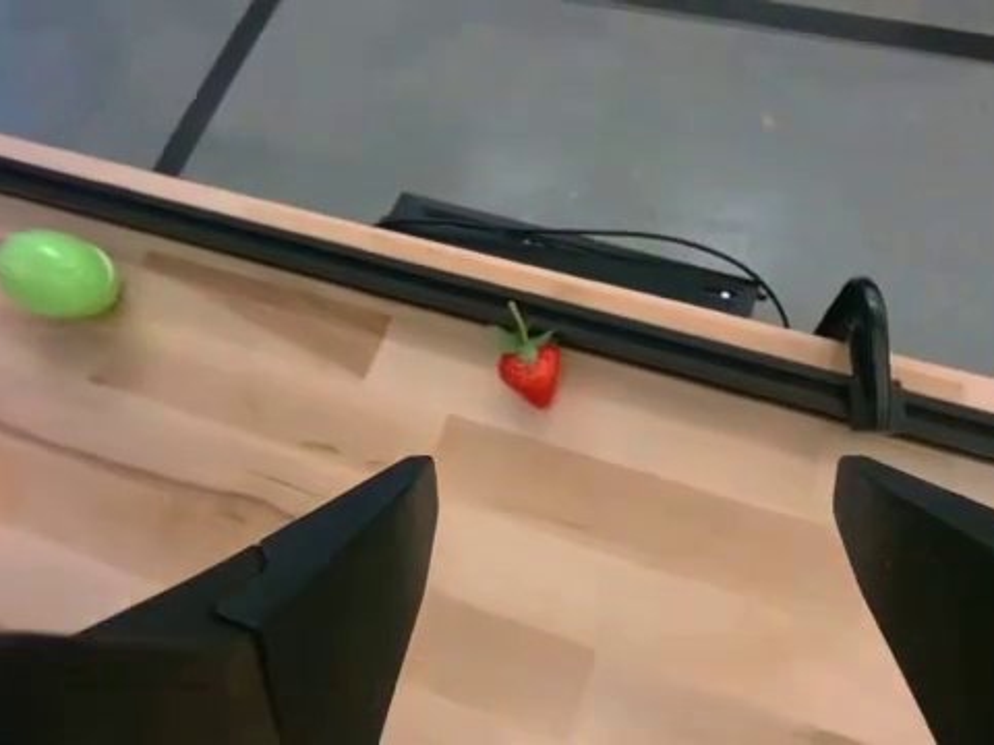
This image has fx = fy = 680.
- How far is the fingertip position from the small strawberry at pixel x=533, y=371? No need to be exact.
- 9 inches
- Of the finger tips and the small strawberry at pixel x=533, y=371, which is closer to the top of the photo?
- the small strawberry at pixel x=533, y=371
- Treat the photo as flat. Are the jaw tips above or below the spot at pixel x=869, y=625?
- above
